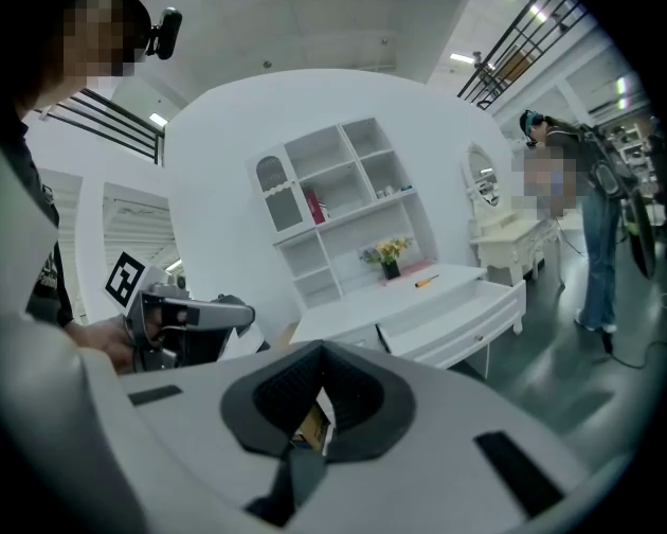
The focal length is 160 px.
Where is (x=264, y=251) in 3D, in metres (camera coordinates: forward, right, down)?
(1.231, -0.561, -0.124)

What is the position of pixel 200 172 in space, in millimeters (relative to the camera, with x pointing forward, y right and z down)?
(1177, -1326, -955)

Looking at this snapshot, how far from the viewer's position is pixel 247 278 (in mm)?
1255

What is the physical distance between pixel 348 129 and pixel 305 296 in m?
1.310

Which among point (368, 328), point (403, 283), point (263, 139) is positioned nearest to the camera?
point (368, 328)

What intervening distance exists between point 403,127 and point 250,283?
1.927 meters

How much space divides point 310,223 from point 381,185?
663mm

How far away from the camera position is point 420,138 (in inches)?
43.55

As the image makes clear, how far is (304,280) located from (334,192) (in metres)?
0.722

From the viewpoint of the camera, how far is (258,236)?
122.1cm

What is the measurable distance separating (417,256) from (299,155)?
48.53 inches

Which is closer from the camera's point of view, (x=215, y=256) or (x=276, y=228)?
(x=276, y=228)

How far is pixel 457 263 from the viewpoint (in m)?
1.216

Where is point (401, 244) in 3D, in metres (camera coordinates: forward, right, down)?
(0.913, 0.407, -0.135)

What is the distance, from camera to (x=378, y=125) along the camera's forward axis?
898 mm

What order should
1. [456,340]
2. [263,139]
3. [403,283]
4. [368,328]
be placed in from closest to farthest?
[456,340] < [368,328] < [403,283] < [263,139]

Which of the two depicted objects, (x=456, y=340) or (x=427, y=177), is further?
(x=427, y=177)

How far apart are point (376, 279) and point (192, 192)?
6.375 feet

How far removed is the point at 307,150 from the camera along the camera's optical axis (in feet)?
3.529

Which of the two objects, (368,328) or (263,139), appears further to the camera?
(263,139)

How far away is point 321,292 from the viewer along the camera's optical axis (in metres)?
1.241

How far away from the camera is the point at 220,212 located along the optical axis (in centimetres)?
121.0

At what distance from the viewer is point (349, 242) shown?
120.9 cm
